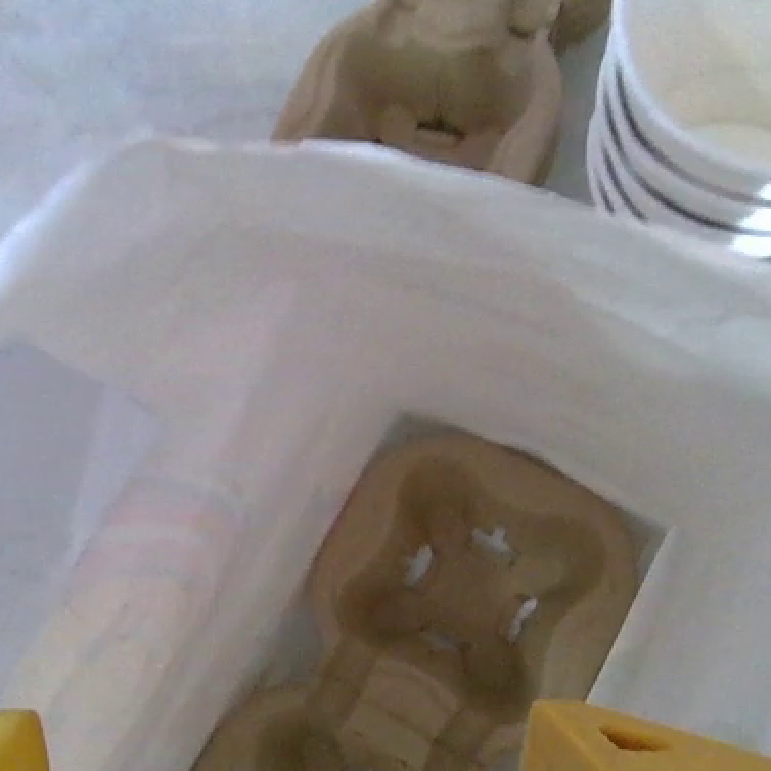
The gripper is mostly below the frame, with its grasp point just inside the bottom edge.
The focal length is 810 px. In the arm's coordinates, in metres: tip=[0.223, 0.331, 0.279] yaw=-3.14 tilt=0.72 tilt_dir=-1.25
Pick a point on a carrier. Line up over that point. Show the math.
Carrier: pixel (444, 692)
Going straight down, the gripper lands at: (436, 665)
Error right in the image ≈ 0.003 m
Error up in the image ≈ -0.009 m
Image right, in the arm's axes = (cos(yaw), sin(yaw)) = (cos(-3.14), sin(-3.14)) = (-1.000, -0.002)
Image up, in the arm's axes = (-sin(yaw), cos(yaw)) = (0.002, -1.000)
Move = error right × image right + error up × image up = 0.003 × (-1.000, -0.002) + (-0.009) × (0.002, -1.000) = (-0.003, 0.009) m
New position = tip + move = (0.223, 0.331) + (-0.003, 0.009) = (0.220, 0.340) m
Length of the move = √((-0.003)² + 0.009²) = 0.009 m
Lined up to begin with (within 0.02 m)? 0.009 < 0.02, so yes
